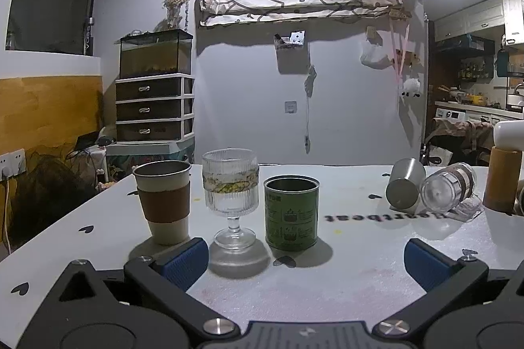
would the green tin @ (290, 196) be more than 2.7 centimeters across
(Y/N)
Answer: Y
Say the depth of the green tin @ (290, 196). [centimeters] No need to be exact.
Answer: about 35 centimeters
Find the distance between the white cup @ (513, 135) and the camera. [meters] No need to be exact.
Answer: about 0.44 meters
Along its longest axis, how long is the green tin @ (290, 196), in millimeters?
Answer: about 101 millimeters
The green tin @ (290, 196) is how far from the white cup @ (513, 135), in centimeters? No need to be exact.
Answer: about 42 centimeters
